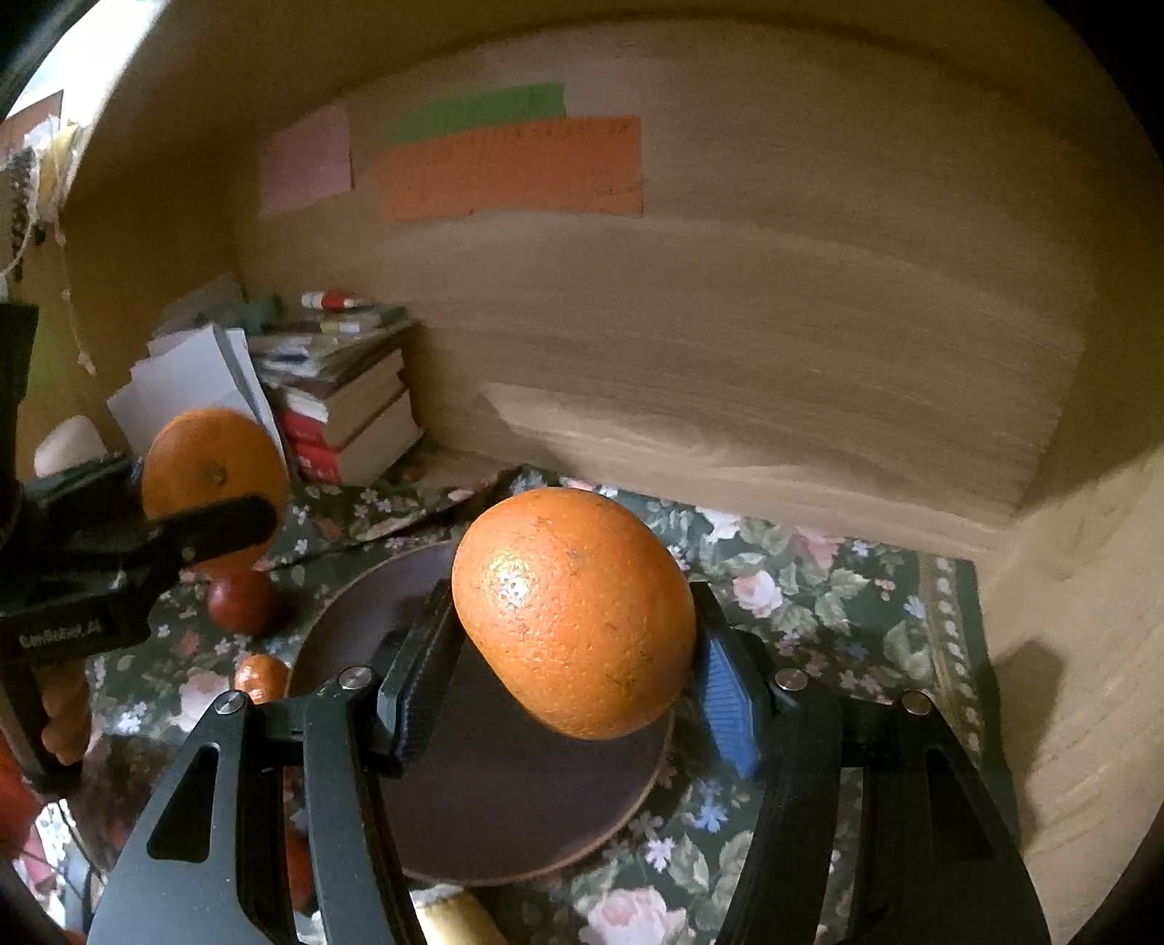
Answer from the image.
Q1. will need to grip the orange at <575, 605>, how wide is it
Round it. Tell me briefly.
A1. About 0.04 meters, judging by the image.

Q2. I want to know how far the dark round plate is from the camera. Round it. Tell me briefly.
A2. It's about 0.16 meters away.

